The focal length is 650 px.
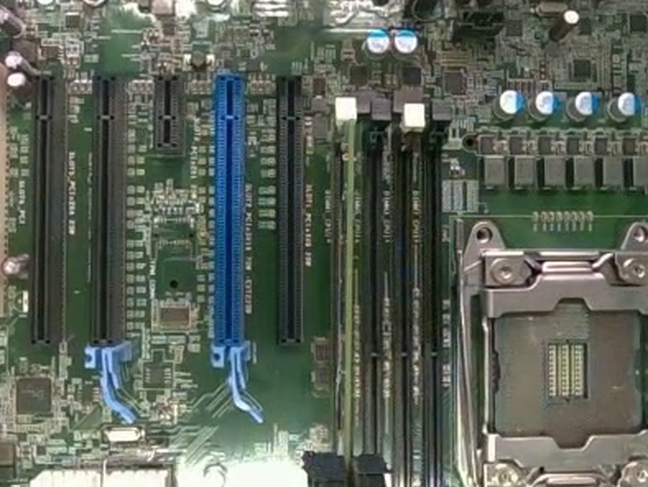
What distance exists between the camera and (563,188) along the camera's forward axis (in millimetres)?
228

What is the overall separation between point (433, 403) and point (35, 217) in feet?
0.48

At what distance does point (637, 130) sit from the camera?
230 mm

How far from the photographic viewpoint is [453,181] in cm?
22.6

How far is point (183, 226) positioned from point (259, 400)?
6.5 cm

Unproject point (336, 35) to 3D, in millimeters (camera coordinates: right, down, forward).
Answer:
(4, -73, 226)

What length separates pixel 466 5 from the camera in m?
0.23

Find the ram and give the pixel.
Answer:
(351, 293)

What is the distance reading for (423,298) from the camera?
0.731 ft

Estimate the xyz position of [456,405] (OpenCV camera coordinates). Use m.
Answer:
(0.045, 0.056, 0.223)

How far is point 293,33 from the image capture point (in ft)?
0.74

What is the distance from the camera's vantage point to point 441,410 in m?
0.22

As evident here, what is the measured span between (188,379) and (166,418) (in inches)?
0.60

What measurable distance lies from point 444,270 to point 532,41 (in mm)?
87

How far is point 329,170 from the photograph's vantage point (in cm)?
22.4

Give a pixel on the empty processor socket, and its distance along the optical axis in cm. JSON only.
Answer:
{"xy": [563, 367], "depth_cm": 22.4}
